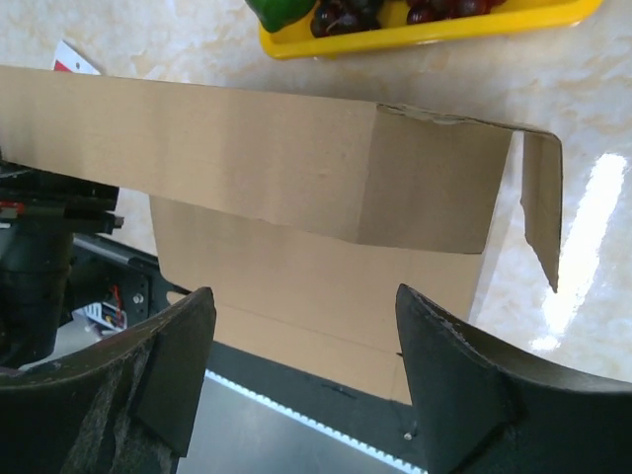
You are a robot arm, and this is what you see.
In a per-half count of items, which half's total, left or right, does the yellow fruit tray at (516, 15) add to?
Right.
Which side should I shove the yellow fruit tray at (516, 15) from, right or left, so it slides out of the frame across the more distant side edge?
Right.
